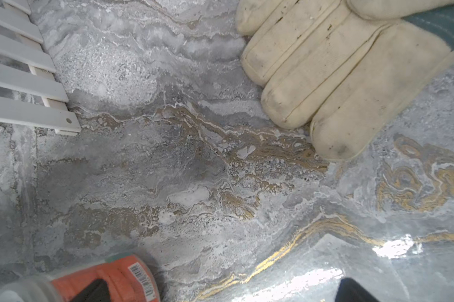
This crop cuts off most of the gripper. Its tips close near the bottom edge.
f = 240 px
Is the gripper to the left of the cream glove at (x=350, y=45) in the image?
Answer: yep
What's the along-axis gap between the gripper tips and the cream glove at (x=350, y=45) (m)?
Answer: 0.118 m from the fingertips.
